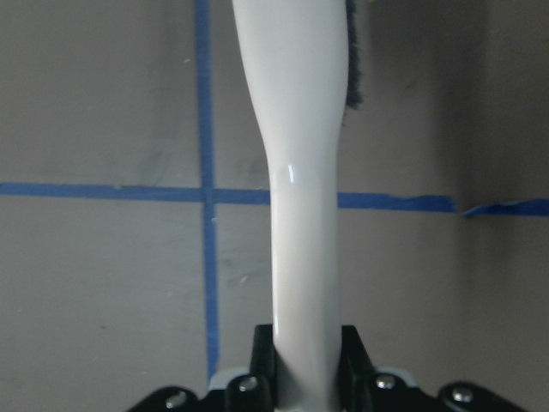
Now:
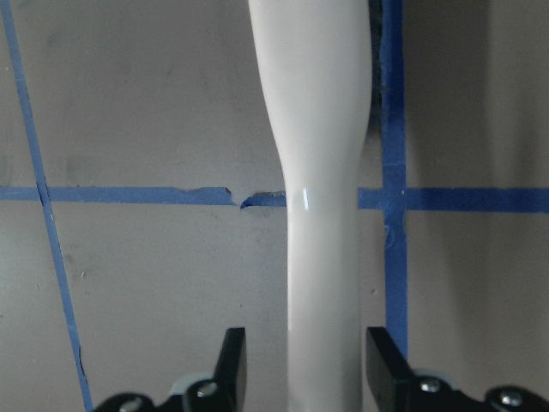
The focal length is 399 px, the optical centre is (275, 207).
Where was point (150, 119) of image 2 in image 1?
[373, 129]
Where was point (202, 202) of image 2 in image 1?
[418, 209]
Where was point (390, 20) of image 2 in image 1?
out of view
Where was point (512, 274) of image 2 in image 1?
out of view
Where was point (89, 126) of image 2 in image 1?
hidden
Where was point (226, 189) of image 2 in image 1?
[450, 197]
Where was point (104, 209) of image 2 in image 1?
hidden
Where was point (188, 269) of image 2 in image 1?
[387, 272]
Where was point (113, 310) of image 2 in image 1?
hidden
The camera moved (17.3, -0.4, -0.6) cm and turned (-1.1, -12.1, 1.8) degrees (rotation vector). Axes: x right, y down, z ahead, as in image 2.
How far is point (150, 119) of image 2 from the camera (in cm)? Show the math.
Same point in image 1: (373, 129)
Lens distortion: small
Corrected for the turn = (373, 129) rotated by (1.1, 12.1, -1.8) degrees = (466, 110)
Disparity in x = 466 − 150 = 316 px
Pixels from centre = 466 − 275 = 191 px
Depth = (focal length × move right − pixels from centre × move ahead) ÷ disparity = (399 × 17.3 − 191 × (-0.6)) ÷ 316 = (6902.7 − (-114.6)) ÷ 316 = 7017.3 ÷ 316 = 22.2 cm
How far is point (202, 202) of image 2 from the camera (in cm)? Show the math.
Same point in image 1: (418, 209)
Lens distortion: small
Corrected for the turn = (418, 209) rotated by (1.1, 12.1, -1.8) degrees = (522, 195)
Disparity in x = 522 − 202 = 320 px
Pixels from centre = 522 − 275 = 247 px
Depth = (focal length × move right − pixels from centre × move ahead) ÷ disparity = (399 × 17.3 − 247 × (-0.6)) ÷ 320 = (6902.7 − (-148.2)) ÷ 320 = 7050.9 ÷ 320 = 22.0 cm
